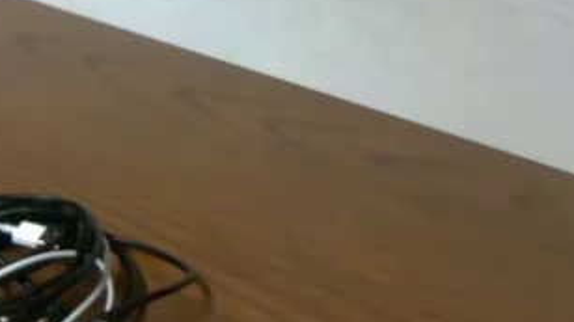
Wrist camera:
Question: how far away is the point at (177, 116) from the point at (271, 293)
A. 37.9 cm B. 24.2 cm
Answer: B.

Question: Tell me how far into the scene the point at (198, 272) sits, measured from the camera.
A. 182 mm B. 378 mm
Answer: B.

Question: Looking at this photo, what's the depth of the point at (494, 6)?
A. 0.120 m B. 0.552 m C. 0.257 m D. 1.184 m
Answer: B.

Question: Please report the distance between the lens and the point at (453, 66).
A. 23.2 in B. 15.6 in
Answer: A.

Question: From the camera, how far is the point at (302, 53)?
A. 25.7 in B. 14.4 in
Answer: A.

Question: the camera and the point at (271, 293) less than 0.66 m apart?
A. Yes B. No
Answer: A.

